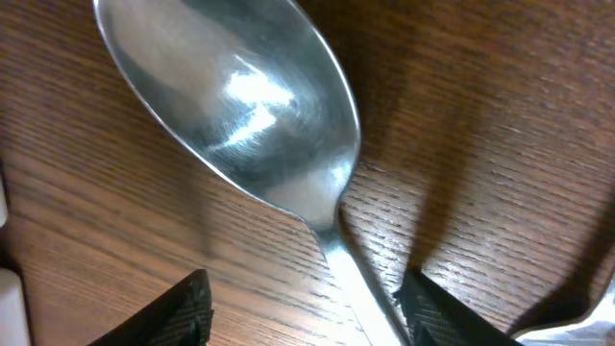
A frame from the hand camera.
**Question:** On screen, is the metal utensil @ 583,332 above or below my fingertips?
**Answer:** In the image, the metal utensil @ 583,332 is below the fingertips.

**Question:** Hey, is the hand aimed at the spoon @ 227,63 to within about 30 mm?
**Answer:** No.

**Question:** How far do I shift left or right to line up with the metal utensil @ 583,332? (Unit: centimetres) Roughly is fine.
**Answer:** Looks like 8 cm to the right.

